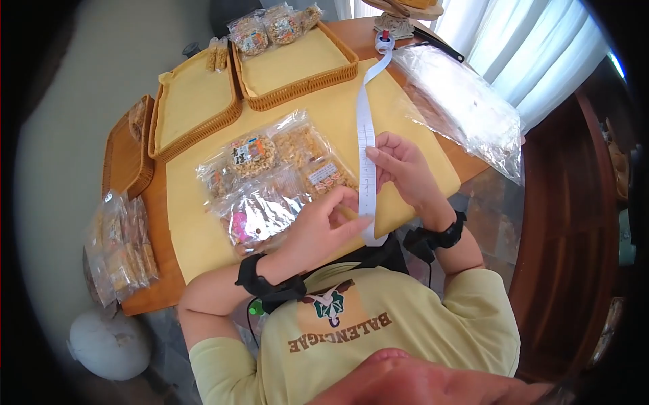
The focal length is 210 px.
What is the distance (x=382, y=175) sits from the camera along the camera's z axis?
10.96 inches

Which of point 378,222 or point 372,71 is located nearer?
point 378,222

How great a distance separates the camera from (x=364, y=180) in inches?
9.74

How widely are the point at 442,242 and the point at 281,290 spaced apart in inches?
9.76

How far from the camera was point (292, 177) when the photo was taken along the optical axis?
0.308 metres

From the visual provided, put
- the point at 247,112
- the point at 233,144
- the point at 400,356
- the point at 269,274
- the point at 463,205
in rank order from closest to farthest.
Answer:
the point at 400,356, the point at 269,274, the point at 233,144, the point at 247,112, the point at 463,205

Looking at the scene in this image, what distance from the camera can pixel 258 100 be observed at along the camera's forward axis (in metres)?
0.349

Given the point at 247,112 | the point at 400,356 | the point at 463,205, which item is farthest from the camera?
the point at 463,205

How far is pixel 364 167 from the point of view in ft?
0.807

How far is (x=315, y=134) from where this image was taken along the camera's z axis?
1.117ft

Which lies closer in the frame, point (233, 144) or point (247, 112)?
point (233, 144)

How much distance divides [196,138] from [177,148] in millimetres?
52

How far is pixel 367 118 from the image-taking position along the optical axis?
0.863ft

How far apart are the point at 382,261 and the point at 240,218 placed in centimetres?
30.9

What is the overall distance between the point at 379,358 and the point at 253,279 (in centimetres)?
17.7

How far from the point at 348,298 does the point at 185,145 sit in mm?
434

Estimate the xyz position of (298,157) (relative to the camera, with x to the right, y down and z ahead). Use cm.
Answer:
(-5.1, -6.5, 33.1)

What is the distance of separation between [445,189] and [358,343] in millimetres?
281

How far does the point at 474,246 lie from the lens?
0.275 m

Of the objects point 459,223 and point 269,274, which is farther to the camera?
point 459,223

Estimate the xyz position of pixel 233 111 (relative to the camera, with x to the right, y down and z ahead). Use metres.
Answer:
(-0.193, -0.171, 0.358)

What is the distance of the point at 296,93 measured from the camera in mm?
377

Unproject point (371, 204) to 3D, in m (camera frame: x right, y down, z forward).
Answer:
(0.052, 0.009, 0.253)
